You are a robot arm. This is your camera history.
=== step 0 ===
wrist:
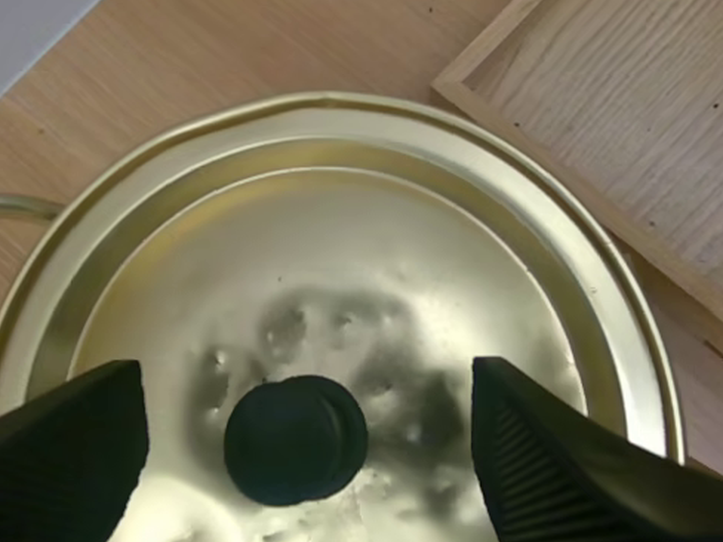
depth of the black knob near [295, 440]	112 millimetres
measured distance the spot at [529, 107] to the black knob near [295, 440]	155 millimetres
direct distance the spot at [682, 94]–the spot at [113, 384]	209 millimetres
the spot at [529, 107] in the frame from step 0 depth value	211 millimetres
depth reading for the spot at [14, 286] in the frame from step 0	148 millimetres
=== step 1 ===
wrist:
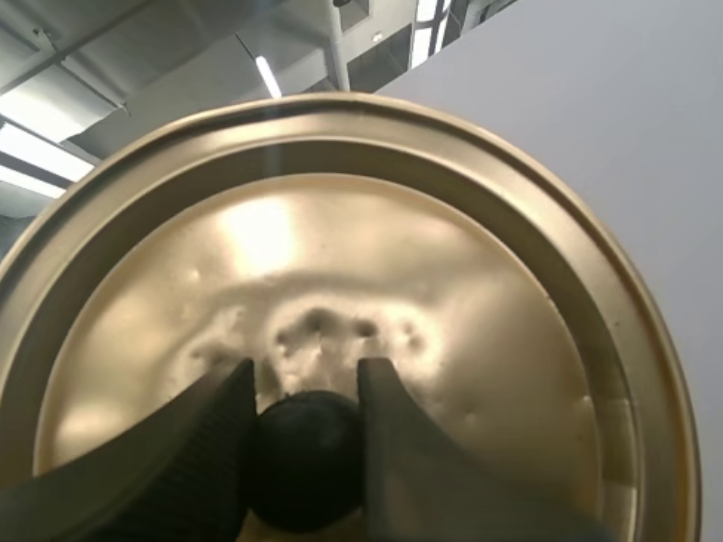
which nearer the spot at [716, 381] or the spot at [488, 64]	The spot at [716, 381]
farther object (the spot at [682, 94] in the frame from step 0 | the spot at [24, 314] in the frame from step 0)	The spot at [682, 94] in the frame from step 0
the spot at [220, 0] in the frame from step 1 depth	1604 millimetres
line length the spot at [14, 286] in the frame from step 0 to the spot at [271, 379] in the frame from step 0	72 millimetres
